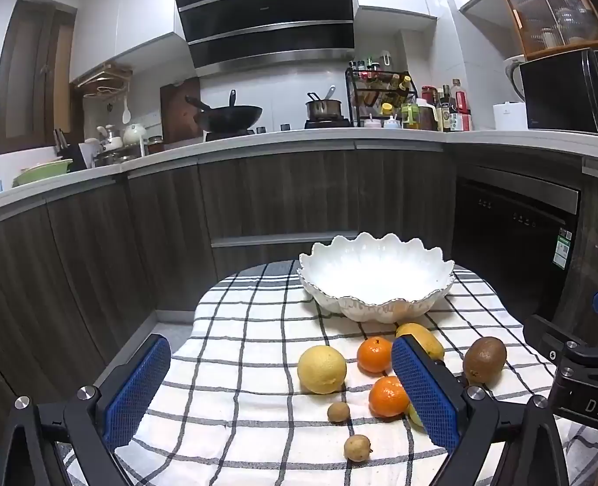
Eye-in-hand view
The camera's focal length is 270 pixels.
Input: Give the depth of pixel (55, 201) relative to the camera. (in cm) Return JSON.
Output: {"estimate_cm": 58.1}
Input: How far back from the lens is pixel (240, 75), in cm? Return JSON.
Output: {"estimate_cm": 128.7}
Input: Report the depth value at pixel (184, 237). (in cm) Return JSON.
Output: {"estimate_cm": 102.5}
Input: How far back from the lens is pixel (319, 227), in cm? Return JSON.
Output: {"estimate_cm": 100.1}
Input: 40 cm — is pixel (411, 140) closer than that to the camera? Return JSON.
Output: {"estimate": false}
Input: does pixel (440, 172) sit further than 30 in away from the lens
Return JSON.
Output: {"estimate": true}
